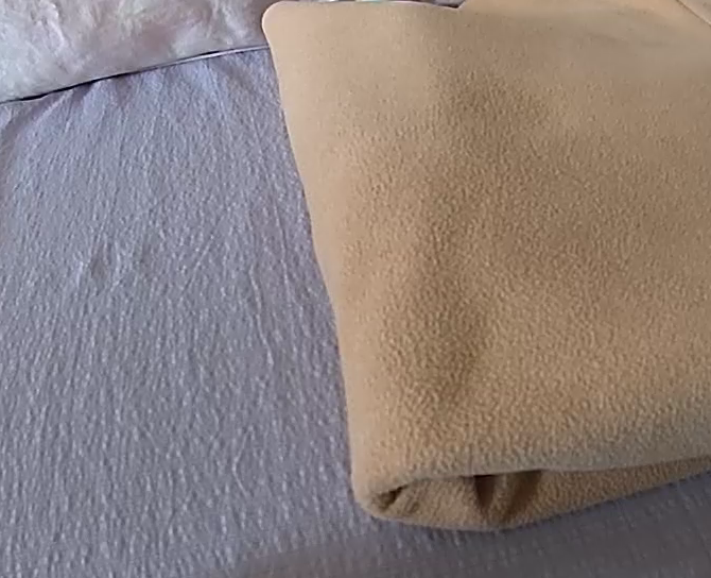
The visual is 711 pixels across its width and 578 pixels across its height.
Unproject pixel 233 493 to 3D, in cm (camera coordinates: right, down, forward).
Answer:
(-2.5, 4.1, 12.5)

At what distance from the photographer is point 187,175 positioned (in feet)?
0.72

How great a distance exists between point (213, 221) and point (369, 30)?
77 mm

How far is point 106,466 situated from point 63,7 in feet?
0.74

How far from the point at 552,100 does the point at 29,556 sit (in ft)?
0.52

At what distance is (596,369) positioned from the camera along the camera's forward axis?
105 millimetres

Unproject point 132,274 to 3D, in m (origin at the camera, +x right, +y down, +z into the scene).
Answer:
(-0.064, -0.006, 0.180)

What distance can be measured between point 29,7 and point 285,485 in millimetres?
251

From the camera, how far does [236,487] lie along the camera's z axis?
0.416 ft

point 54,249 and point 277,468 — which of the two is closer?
point 277,468

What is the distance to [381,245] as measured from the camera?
0.13 m

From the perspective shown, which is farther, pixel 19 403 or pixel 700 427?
pixel 19 403

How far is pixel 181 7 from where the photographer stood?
278 millimetres

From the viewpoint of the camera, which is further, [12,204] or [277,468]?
[12,204]

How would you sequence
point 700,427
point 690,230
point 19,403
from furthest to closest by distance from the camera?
point 19,403, point 690,230, point 700,427

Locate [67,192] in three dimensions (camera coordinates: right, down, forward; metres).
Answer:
(-0.103, -0.039, 0.219)

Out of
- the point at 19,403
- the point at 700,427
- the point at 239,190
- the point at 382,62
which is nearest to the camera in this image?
the point at 700,427

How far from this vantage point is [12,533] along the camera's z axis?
0.12 metres

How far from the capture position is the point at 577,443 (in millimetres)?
101

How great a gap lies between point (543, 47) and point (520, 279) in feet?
0.33

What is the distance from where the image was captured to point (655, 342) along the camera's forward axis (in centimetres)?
10.7

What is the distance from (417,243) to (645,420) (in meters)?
0.05

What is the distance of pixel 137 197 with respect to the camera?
8.33 inches
